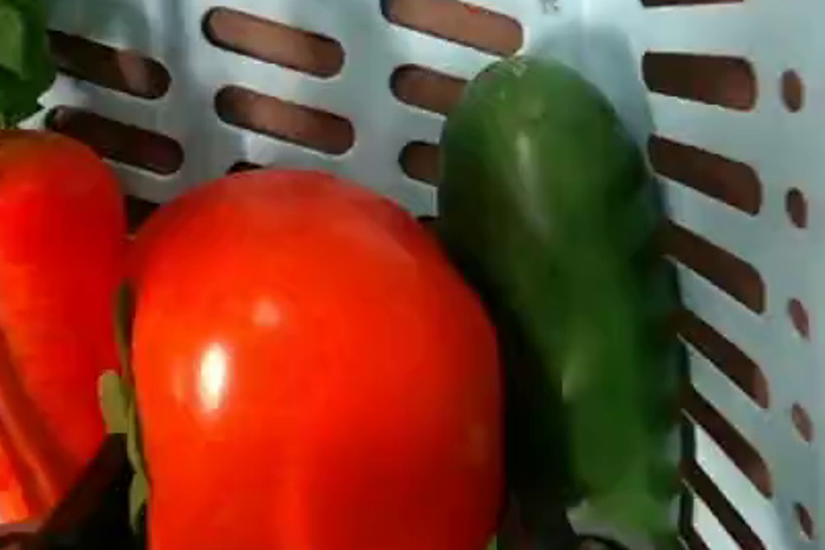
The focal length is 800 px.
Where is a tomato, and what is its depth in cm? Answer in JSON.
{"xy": [317, 378], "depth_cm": 11.8}
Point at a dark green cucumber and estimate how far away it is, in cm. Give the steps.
Pixel: (551, 210)
Endpoints: (521, 59), (603, 517)
Span in pixels = sqrt((603 - 521)^2 + (517 - 59)^2) = 465 px
Real span: about 9.2 cm
Distance from the camera = focal length * real span / span in pixels = 800 * 9.2 / 465 = 15.8 cm
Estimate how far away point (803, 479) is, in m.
0.120
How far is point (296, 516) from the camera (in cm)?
11.9
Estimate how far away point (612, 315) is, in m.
0.149
